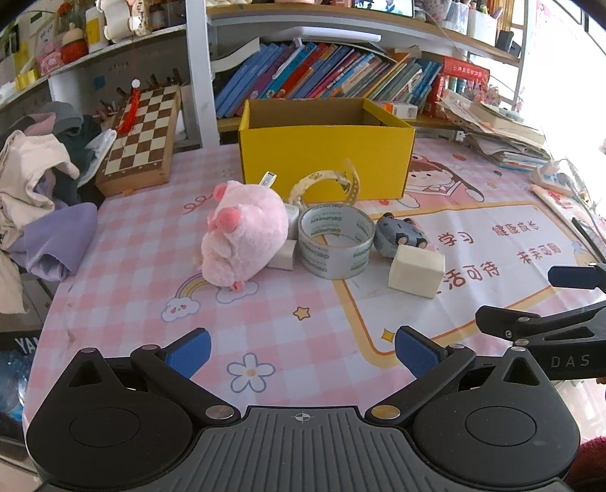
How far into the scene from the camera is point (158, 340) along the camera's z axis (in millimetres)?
237

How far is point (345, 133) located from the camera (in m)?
0.331

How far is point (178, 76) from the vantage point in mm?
593

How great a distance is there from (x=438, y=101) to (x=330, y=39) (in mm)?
375

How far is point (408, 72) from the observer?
2.021 feet

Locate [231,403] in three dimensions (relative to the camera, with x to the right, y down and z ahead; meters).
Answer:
(-0.058, 0.113, 0.200)

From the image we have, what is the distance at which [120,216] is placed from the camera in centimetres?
39.0

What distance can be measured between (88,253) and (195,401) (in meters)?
0.389

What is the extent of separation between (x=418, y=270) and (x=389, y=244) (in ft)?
0.138

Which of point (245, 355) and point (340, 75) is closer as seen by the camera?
point (245, 355)

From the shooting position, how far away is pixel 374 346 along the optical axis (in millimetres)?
238

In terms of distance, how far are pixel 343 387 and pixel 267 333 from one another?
0.275 ft

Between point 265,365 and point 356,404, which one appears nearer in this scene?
point 356,404

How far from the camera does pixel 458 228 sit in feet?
1.208

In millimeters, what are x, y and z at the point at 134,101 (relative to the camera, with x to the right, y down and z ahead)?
(-367, -344, 459)

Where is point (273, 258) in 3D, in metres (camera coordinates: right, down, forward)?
(-0.032, -0.003, 0.295)

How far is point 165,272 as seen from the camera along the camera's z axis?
302 millimetres

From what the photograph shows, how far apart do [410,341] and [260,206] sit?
16.6cm

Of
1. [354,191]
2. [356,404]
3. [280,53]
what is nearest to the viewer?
[356,404]

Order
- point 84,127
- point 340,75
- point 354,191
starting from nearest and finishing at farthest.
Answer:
1. point 354,191
2. point 84,127
3. point 340,75

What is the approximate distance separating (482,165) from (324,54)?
1.559 ft

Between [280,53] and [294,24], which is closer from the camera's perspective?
[280,53]

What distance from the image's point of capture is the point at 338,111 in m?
0.498
